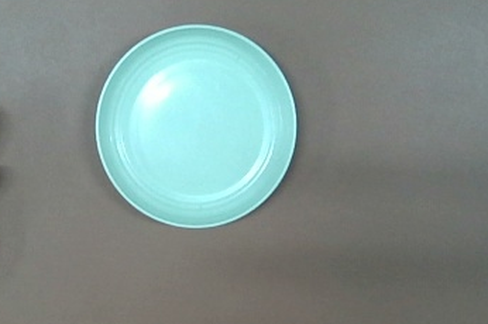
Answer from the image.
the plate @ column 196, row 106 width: 197 millimeters
